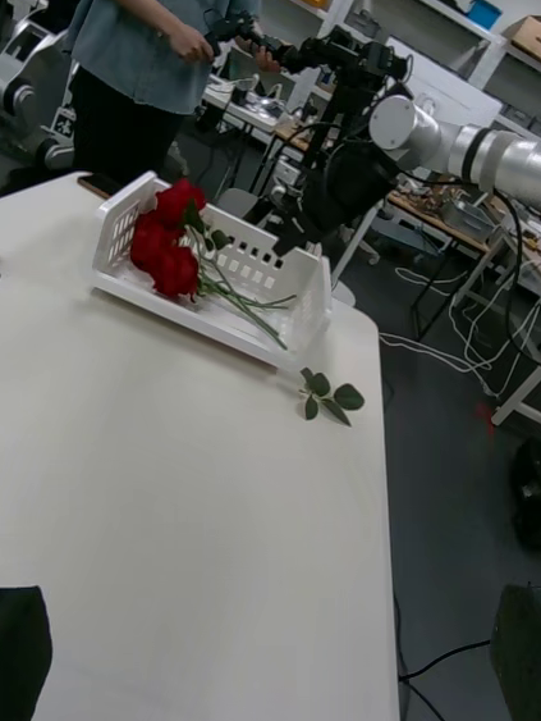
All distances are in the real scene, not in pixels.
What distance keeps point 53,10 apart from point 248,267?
5.642 feet

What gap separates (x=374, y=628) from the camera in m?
0.505

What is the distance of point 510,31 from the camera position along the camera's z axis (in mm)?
4120

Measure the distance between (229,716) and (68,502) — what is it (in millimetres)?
224

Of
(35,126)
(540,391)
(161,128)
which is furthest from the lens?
(540,391)

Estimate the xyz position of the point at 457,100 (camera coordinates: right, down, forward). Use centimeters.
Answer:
(99.6, -138.9, 262.7)

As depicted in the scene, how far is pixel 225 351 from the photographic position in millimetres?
774

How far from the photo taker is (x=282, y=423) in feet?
2.291

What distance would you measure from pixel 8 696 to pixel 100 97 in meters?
1.520

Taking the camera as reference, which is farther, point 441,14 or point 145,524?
point 441,14

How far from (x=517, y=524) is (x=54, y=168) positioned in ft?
8.405

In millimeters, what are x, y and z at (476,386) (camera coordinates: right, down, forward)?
(1259, 156, 3056)

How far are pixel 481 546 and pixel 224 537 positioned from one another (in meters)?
1.722

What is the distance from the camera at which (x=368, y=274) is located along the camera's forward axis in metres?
3.744

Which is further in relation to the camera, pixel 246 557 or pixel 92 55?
pixel 92 55

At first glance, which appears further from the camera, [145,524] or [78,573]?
[145,524]

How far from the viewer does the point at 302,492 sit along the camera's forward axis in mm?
610

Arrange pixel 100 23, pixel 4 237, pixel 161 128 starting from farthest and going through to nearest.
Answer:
pixel 161 128, pixel 100 23, pixel 4 237

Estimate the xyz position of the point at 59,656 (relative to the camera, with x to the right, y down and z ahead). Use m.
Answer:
(-0.154, 0.216, 0.366)

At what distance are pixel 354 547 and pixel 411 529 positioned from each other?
135.7 centimetres

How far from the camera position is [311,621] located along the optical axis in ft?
1.570

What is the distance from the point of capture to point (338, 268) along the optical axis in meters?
3.050

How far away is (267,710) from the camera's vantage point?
401 mm
